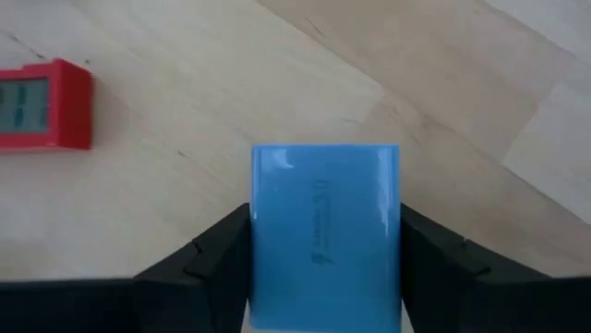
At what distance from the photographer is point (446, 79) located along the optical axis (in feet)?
0.343

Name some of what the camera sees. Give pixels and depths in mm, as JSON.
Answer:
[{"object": "glossy blue block", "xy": [326, 231], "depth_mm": 87}]

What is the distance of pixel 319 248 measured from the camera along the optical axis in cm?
8.7

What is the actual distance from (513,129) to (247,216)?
9.4 centimetres

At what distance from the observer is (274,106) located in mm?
112

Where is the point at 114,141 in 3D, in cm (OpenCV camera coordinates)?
(-7.2, -1.0, 11.9)

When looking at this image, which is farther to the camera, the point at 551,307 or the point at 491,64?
the point at 491,64

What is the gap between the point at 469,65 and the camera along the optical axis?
4.08 inches

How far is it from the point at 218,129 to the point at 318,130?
3.8 centimetres

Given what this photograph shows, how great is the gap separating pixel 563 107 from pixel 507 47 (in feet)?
0.089

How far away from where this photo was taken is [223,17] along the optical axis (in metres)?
0.115

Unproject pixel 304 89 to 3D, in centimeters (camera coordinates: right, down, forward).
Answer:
(0.3, -2.8, 11.0)

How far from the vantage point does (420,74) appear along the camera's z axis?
4.16 inches

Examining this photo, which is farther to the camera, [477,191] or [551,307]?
[477,191]

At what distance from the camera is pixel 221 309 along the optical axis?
0.069 metres

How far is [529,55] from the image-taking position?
101 millimetres

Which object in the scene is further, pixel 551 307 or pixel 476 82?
pixel 476 82

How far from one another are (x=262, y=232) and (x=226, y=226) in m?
0.011
